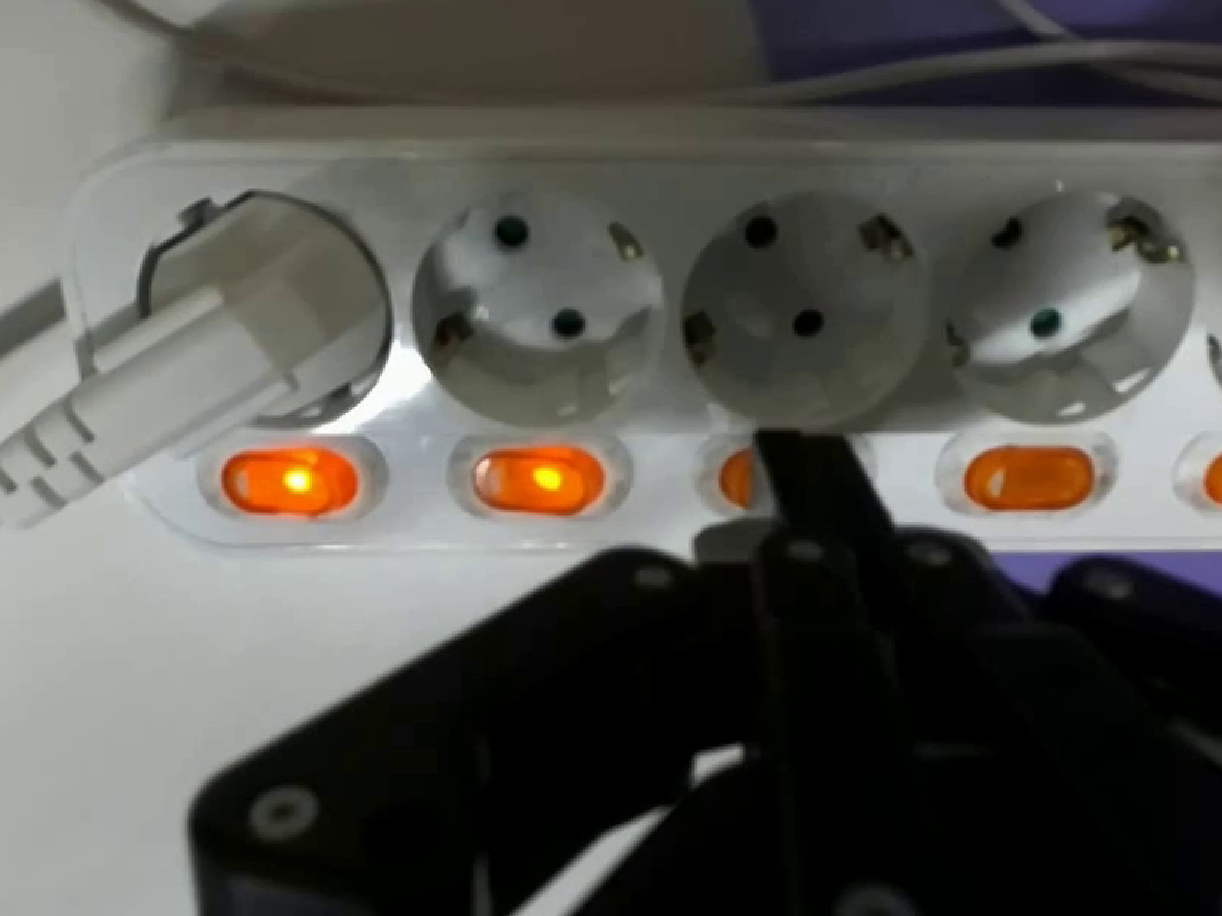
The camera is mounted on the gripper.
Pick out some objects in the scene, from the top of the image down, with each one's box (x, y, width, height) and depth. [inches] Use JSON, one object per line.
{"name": "white power plug", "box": [949, 194, 245, 230], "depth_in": 7.5}
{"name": "white power plug", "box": [682, 195, 248, 232], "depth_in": 7.5}

